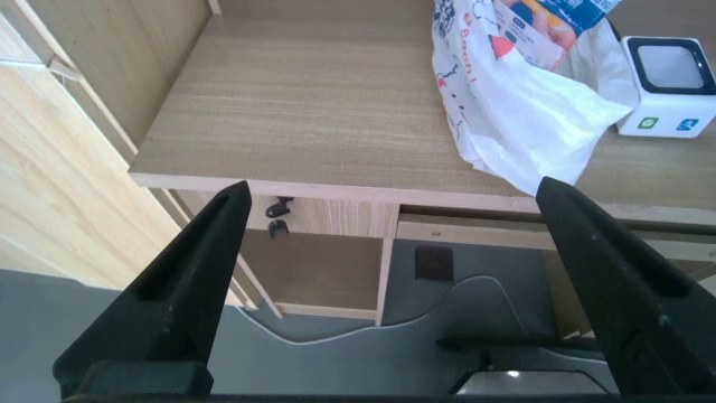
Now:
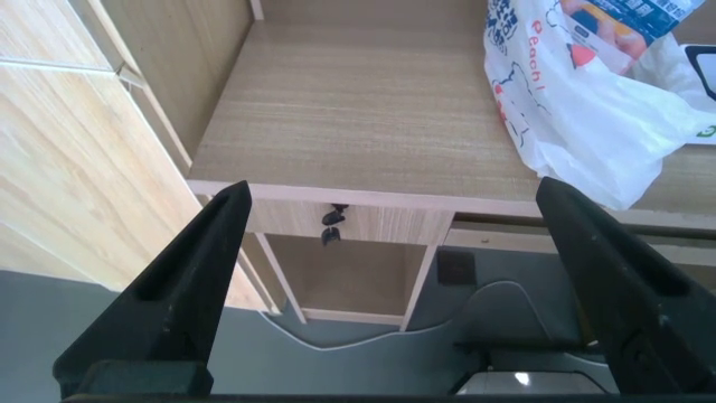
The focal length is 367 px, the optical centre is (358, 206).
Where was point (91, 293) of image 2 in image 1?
[69, 289]
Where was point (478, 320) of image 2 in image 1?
[453, 315]
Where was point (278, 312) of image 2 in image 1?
[254, 307]
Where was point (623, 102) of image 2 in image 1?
[542, 92]
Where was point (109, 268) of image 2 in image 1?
[80, 263]
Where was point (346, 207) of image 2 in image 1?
[291, 200]
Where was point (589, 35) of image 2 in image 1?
[525, 26]
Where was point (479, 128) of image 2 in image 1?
[423, 120]
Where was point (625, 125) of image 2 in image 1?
[546, 116]
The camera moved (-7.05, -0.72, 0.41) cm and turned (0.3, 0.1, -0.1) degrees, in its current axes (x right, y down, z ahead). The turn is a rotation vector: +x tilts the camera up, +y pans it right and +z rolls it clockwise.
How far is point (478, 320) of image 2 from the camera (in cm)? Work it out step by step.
Match in image 1: (453, 315)
Lens distortion: small
Without the rotation = (453, 315) rotated by (-0.3, -0.1, 0.1) degrees = (452, 317)
Parallax in x = 452 - 478 = -26 px
Pixels from centre = 452 - 358 = 94 px
Depth = (focal length × move right - pixels from centre × move ahead) / parallax = (367 × (-7.05) - 94 × 0.41) / (-26) = (-2587.35 - 38.54) / (-26) = -2625.89 / (-26) = 101.0 cm
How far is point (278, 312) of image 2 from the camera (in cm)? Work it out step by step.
Match in image 1: (254, 307)
Lens distortion: small
Without the rotation = (254, 307) rotated by (-0.3, -0.1, 0.1) degrees = (253, 309)
Parallax in x = 253 - 278 = -25 px
Pixels from centre = 253 - 358 = -105 px
Depth = (focal length × move right - pixels from centre × move ahead) / parallax = (367 × (-7.05) - (-105) × 0.41) / (-25) = (-2587.35 - (-43.05)) / (-25) = -2544.3 / (-25) = 101.8 cm
